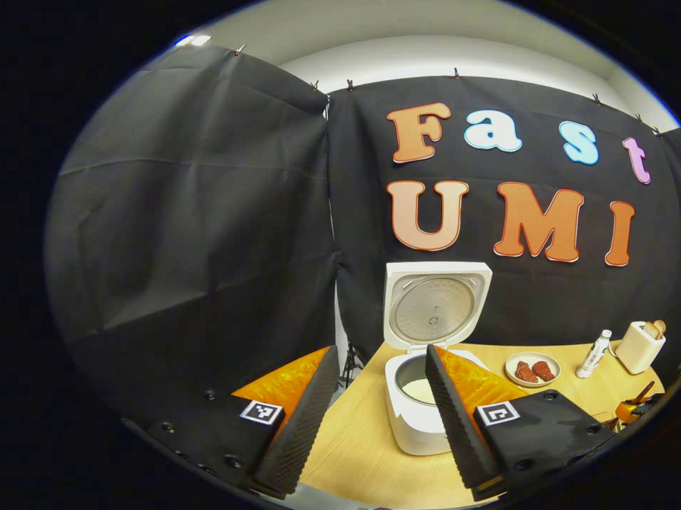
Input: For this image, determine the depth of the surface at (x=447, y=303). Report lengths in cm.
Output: 42.7 cm
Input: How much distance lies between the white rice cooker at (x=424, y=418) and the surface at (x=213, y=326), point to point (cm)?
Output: 57.5 cm
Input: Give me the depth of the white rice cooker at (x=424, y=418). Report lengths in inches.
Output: 10.0 in
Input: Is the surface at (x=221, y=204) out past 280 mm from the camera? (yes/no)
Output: yes
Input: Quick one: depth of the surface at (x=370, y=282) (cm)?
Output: 101.4 cm
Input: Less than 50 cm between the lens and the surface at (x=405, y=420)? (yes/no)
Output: yes
